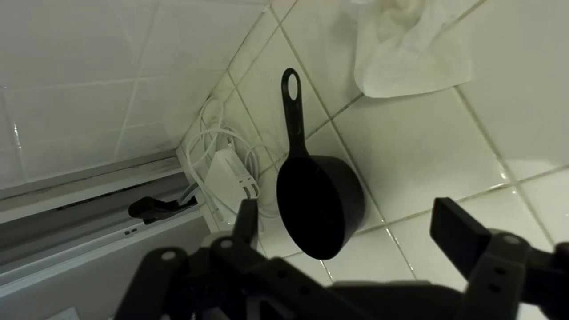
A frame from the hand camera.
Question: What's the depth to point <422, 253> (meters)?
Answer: 0.271 meters

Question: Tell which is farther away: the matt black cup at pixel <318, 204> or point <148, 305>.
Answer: The matt black cup at pixel <318, 204>

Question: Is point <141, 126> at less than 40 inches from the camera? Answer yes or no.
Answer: Yes

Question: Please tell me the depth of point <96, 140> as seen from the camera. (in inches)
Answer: 16.9 inches

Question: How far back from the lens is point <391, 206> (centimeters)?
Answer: 28.1 centimeters

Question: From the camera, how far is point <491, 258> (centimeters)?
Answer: 9.5 centimeters

